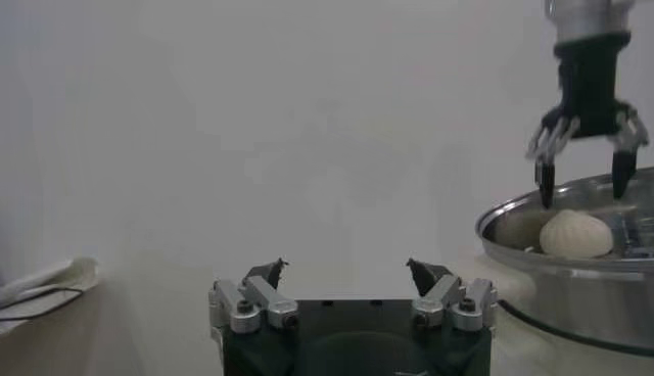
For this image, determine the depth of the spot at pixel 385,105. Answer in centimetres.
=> 62.0 cm
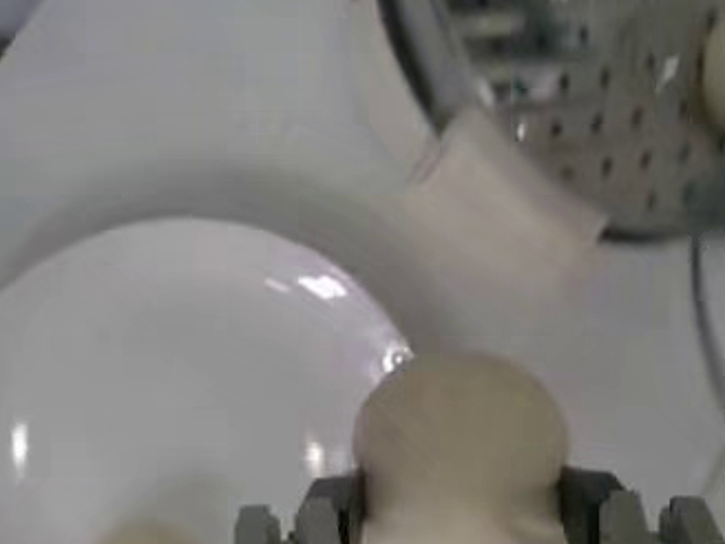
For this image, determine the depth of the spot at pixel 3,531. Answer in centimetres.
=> 47.5 cm
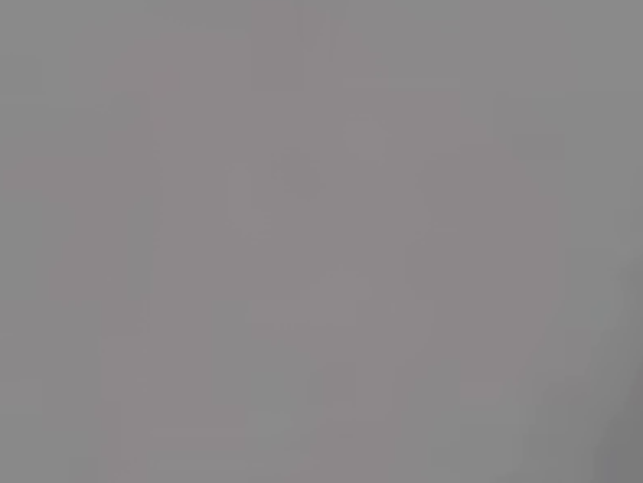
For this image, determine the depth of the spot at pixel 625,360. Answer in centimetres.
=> 66.4 cm
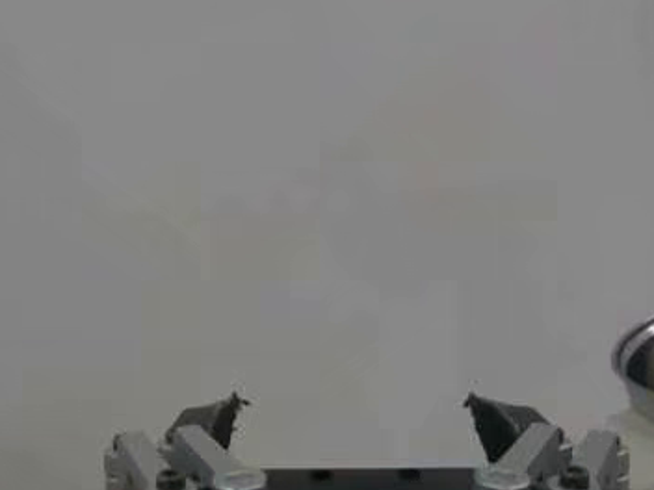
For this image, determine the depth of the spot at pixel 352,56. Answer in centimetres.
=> 62.4 cm
